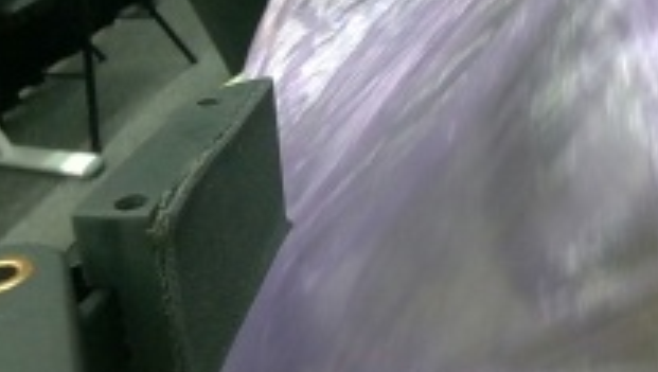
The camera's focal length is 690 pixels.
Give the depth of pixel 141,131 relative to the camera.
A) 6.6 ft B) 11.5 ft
A
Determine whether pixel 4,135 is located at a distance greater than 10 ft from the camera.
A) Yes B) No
B
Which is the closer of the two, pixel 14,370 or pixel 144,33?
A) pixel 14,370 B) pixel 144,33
A
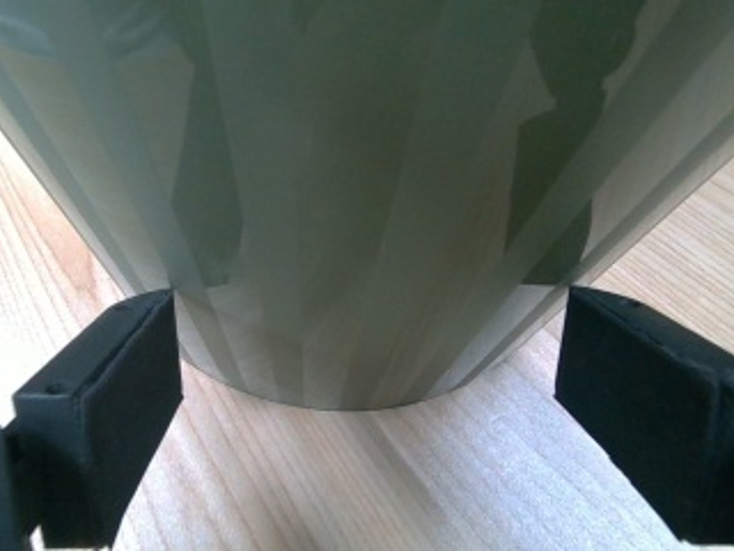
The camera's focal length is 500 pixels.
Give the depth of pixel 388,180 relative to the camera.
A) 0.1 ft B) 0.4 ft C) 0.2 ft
C
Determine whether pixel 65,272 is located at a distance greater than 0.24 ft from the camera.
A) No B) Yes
B
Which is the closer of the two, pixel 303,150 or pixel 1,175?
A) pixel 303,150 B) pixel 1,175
A
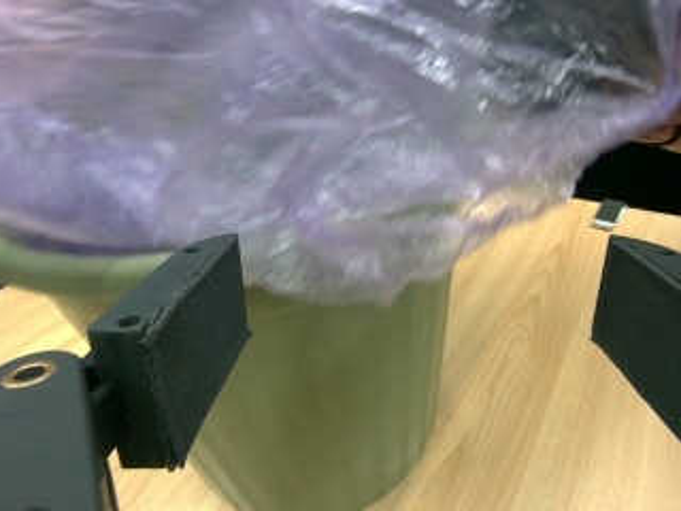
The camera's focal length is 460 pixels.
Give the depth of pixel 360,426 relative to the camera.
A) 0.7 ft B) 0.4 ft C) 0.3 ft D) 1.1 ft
A
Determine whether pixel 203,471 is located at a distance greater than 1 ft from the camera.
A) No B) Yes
A
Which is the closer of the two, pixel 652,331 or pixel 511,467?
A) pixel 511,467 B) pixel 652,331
B
